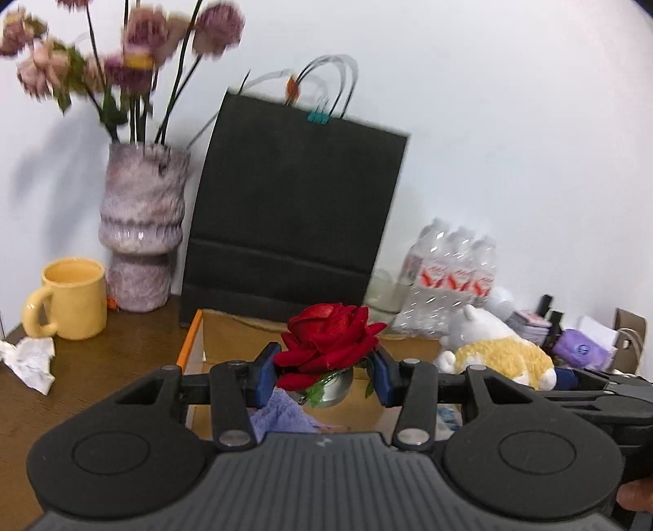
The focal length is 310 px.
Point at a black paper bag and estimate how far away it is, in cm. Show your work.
Location: (294, 213)
Edge pixels: (195, 202), (378, 250)
Size in the image = √((378 - 195)² + (250 - 202)²) = 189 px
Physical size ≈ 25.1 cm
Depth = focal length · physical size / size in the image = 310 · 25.1 / 189 = 41.2 cm
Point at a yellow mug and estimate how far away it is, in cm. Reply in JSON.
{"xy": [72, 298], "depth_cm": 26.8}
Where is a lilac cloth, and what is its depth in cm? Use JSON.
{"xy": [282, 413], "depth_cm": 26.0}
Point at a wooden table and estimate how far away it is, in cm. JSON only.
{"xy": [102, 368], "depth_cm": 26.5}
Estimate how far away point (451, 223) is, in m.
0.553
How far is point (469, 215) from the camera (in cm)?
55.4
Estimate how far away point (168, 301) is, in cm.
45.2
